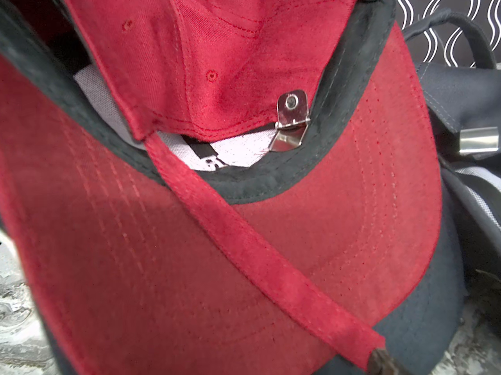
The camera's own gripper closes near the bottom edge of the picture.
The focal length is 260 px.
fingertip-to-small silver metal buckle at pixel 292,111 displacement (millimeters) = 25 right / 73 up / 76 forward
